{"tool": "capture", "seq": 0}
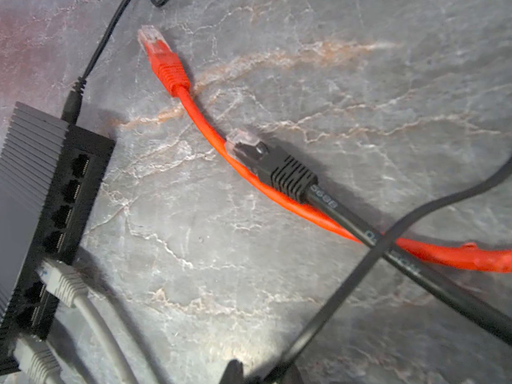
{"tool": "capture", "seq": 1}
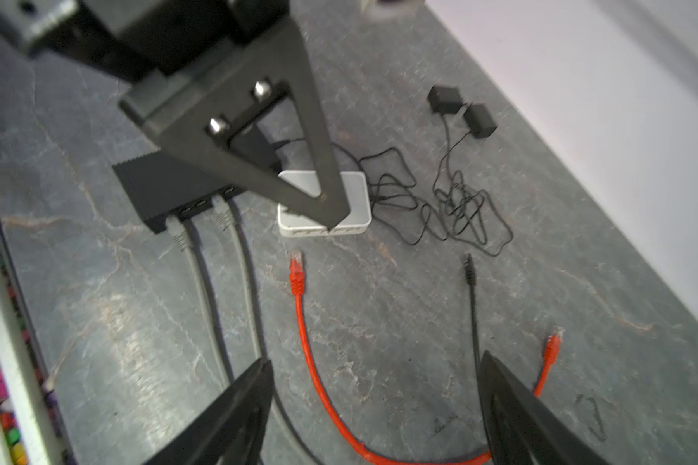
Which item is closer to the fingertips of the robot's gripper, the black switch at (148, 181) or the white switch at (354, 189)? white switch
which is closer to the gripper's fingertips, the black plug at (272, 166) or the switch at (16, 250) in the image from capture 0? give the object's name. black plug
